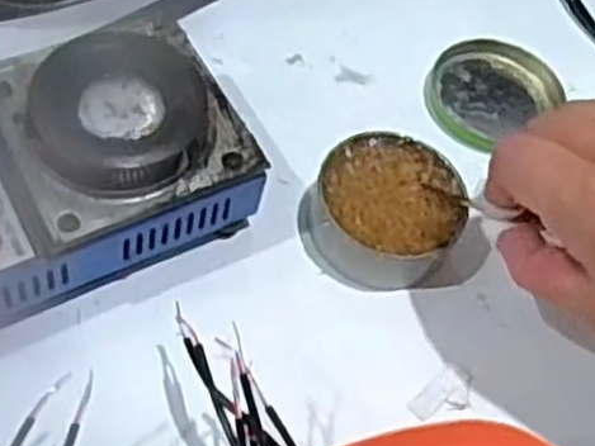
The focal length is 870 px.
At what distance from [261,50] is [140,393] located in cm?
18.9

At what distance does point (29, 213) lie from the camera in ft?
1.06

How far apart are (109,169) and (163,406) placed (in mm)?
93

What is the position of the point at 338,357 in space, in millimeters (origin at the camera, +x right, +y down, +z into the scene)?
(16, 54, 361)

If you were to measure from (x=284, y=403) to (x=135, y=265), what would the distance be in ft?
0.26

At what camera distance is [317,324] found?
0.37m

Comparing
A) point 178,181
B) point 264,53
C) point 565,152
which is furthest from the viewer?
point 264,53

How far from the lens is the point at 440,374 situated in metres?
0.36

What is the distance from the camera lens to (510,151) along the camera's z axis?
32.1 centimetres

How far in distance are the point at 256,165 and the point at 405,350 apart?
0.321 ft

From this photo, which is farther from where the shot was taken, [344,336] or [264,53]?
[264,53]

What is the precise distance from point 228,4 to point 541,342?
22.5cm

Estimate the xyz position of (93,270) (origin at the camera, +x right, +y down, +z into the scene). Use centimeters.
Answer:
(-7.9, 1.8, 33.7)

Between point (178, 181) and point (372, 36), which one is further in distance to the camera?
point (372, 36)

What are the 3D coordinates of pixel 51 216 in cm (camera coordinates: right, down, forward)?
(-9.2, -0.3, 32.2)

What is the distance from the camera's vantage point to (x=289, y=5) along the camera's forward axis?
459mm

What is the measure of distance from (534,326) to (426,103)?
0.12 metres

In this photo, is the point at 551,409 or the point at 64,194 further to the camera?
the point at 551,409

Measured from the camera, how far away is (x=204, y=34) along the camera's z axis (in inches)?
17.15

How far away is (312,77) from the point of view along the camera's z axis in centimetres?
43.7

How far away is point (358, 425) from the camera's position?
1.139 feet

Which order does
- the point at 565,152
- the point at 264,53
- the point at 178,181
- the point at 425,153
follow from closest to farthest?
the point at 565,152, the point at 178,181, the point at 425,153, the point at 264,53

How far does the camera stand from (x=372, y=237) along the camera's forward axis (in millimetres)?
363
